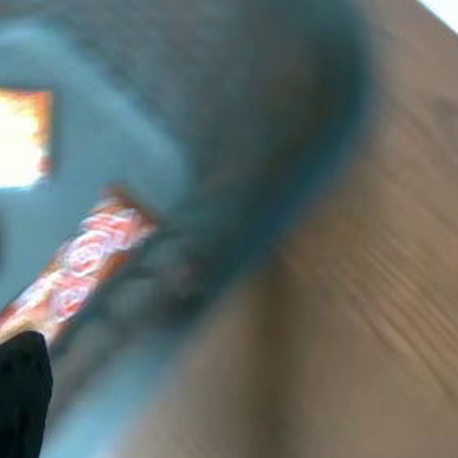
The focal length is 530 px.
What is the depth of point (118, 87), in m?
0.445
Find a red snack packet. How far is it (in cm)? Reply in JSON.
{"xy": [118, 224], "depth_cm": 41.6}
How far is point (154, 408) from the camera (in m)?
0.432
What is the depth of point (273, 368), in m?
0.467
